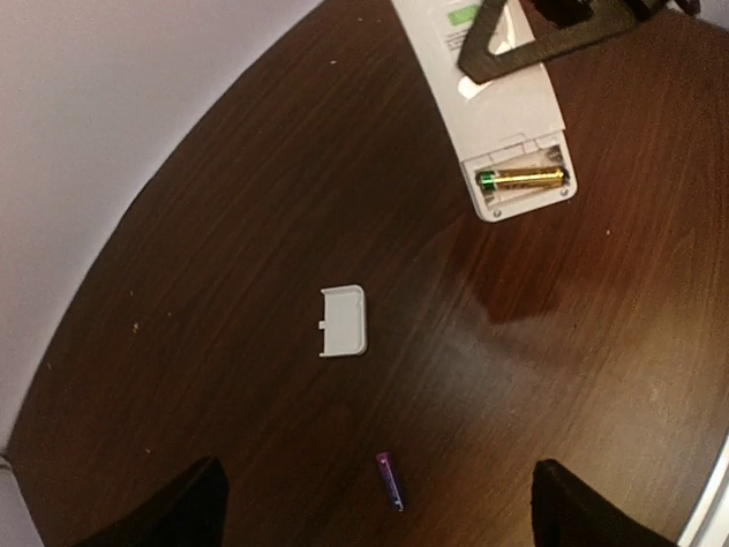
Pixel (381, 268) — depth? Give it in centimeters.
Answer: Roughly 31.9 cm
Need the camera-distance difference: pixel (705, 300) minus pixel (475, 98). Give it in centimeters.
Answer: Roughly 6.1 cm
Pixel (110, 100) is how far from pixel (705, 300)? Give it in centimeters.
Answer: Roughly 70.5 cm
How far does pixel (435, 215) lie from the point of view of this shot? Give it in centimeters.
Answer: Roughly 32.4 cm
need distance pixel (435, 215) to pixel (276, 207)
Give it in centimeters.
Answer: Roughly 16.4 cm
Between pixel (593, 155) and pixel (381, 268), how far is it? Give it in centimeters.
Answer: Roughly 22.0 cm
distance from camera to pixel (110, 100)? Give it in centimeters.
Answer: Roughly 43.0 cm
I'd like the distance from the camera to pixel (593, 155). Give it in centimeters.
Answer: Roughly 30.0 cm
